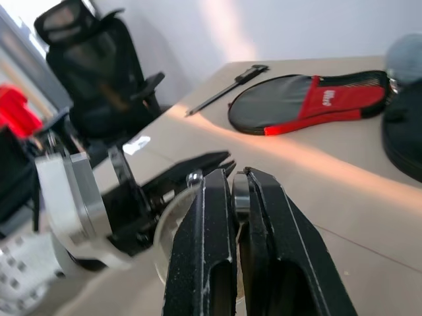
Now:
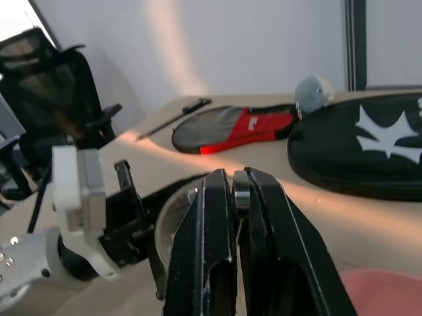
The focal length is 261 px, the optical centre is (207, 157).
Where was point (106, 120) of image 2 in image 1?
[150, 91]
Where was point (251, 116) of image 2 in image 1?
[326, 89]
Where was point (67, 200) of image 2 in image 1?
moved
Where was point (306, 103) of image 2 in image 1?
[404, 70]
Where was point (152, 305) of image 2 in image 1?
out of view
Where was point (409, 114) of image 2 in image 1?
out of view
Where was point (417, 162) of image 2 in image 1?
out of view
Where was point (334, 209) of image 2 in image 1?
out of view
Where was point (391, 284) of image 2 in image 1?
out of view
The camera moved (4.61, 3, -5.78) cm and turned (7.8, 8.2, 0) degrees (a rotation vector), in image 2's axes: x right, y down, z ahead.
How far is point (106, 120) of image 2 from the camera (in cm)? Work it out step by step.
Match in image 1: (150, 91)
Lens distortion: small
With the camera's turn undone = (150, 91) rotated by (-7.8, -8.2, 0) degrees = (111, 126)
Shift in y = 126 - 120 = 6 px, too small to triangulate
Depth by eye ≈ 111.0 cm
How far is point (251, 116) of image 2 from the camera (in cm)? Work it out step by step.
Match in image 1: (326, 89)
Lens distortion: small
With the camera's turn undone = (326, 89) rotated by (-7.8, -8.2, 0) degrees = (281, 128)
Shift in x = 281 - 251 = 30 px
Pixels from centre = 281 - 207 = 74 px
Depth = (focal length × move right - pixels from centre × move ahead) / shift = (261 × 4.61 - 74 × (-5.78)) / 30 = (1203.21 - (-427.72)) / 30 = 1630.93 / 30 = 54.4 cm
